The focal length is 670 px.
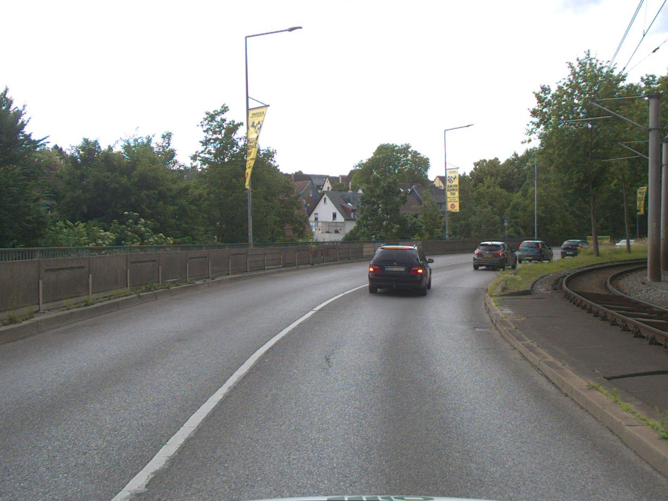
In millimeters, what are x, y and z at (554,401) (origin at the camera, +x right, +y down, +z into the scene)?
(2207, 1436, 6725)

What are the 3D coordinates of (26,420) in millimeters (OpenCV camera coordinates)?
(-2647, 1392, 5846)

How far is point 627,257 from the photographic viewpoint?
47.2 metres

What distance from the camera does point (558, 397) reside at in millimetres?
6981

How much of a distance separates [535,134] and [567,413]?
42.7 metres

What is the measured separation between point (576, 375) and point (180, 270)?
1424 cm

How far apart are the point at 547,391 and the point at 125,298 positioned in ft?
34.5

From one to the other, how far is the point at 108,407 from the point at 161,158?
28089mm

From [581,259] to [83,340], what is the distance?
36.4 m

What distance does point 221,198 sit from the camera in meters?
40.5

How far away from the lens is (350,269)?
3373cm

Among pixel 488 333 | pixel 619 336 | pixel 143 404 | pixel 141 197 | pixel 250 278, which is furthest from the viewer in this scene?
pixel 141 197

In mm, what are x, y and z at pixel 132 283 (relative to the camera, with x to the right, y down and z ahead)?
(-4860, 756, 16311)

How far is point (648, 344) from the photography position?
29.6 ft

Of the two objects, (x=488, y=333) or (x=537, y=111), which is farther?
(x=537, y=111)

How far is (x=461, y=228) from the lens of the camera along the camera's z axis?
76.7m

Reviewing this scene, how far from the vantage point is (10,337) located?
9.83 m

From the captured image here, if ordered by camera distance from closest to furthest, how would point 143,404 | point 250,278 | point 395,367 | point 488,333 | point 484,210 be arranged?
point 143,404 → point 395,367 → point 488,333 → point 250,278 → point 484,210

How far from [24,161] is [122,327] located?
1802 cm

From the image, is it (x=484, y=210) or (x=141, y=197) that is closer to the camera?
(x=141, y=197)

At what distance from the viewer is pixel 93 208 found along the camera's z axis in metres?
32.8

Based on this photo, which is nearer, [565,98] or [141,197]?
[141,197]

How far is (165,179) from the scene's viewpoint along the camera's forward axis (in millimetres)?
32853
